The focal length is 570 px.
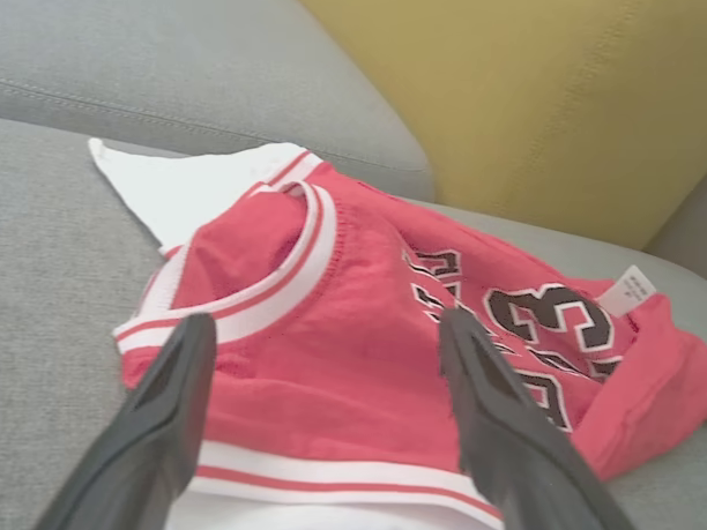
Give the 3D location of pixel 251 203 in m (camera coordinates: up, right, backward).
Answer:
(0.029, -0.048, -0.263)

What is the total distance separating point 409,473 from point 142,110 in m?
0.44

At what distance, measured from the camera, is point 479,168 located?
0.71 metres

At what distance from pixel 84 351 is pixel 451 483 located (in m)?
0.15

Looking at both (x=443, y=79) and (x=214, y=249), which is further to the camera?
(x=443, y=79)

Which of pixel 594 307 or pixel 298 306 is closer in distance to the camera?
pixel 298 306

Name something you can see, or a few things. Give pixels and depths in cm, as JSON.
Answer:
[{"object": "garment", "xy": [325, 381], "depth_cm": 23.9}]

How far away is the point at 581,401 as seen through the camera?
0.932ft

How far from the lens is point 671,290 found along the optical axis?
56.7cm

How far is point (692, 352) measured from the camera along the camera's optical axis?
33.9cm

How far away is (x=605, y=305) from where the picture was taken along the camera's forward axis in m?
0.36

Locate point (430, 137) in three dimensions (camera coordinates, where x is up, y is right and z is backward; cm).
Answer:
(17.7, 10.6, -79.7)

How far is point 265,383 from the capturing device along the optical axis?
0.21m

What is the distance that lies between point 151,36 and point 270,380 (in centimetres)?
51.0

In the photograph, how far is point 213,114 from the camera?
0.56m

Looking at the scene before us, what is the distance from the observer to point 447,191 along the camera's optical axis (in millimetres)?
756

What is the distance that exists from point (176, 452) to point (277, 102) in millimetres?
576

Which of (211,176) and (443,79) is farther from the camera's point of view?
(443,79)
